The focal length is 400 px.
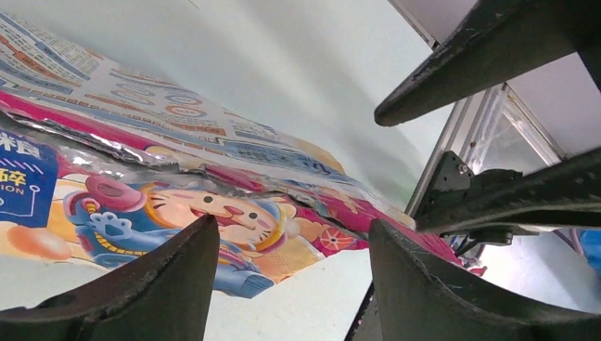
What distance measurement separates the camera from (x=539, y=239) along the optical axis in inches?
27.35

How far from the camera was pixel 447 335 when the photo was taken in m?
0.073

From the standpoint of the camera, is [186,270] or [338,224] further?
[338,224]

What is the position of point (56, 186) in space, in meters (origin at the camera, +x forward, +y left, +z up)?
(0.197, 0.123, -0.008)

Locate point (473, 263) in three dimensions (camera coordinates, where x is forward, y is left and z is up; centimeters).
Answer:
(60.5, -26.3, -14.2)

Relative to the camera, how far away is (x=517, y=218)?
126 mm

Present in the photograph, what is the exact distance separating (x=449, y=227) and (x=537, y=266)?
0.676 m

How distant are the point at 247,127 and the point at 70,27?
0.936ft

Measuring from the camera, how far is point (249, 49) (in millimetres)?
484

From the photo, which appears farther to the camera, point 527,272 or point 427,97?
point 527,272

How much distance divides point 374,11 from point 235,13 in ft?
0.753

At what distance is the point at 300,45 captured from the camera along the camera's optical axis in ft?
1.719

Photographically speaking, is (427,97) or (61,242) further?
(61,242)

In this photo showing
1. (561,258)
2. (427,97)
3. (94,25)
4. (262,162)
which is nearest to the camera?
(427,97)

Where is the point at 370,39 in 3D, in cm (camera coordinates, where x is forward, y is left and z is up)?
(58.8, -10.2, 19.2)

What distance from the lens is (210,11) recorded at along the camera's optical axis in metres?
0.467

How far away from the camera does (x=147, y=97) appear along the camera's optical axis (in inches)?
9.24

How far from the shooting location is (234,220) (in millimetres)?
202

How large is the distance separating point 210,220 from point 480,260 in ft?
1.889

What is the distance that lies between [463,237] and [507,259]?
0.365 ft

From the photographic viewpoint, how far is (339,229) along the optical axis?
0.145 meters

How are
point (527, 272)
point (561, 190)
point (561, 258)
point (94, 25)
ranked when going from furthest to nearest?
point (561, 258), point (527, 272), point (94, 25), point (561, 190)

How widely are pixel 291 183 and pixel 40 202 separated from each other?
14.7cm
